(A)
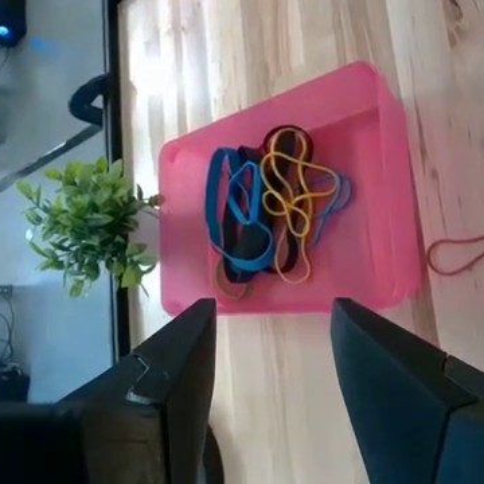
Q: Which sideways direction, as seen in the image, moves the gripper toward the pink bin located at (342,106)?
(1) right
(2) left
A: (1) right
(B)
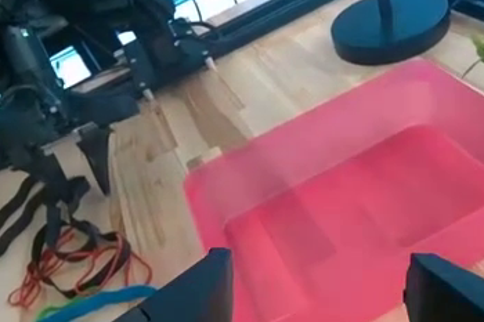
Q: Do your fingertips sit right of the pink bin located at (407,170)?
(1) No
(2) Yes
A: (1) No
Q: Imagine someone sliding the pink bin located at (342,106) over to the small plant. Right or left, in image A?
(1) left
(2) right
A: (1) left
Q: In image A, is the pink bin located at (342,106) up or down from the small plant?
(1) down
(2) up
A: (2) up
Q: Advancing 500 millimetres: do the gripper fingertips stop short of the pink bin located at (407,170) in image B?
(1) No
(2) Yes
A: (1) No
